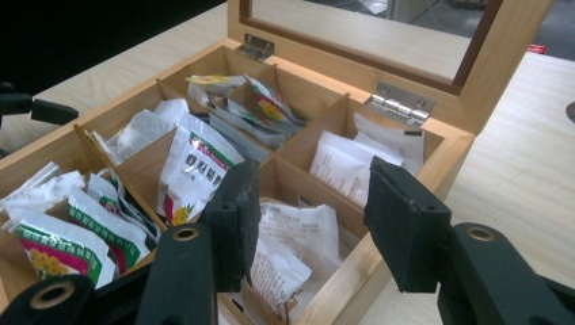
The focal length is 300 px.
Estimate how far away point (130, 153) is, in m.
0.21
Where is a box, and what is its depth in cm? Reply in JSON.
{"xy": [328, 72], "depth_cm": 21.6}
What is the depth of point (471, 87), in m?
0.16
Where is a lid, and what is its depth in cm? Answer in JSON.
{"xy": [370, 50], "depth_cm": 19.6}
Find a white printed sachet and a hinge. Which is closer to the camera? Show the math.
White printed sachet: pixel (202, 156), depth ~ 18.9 cm
Hinge: pixel (256, 49), depth ~ 25.6 cm
Depths: 18.9 < 25.6
Closer: white printed sachet
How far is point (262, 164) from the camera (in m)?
0.17
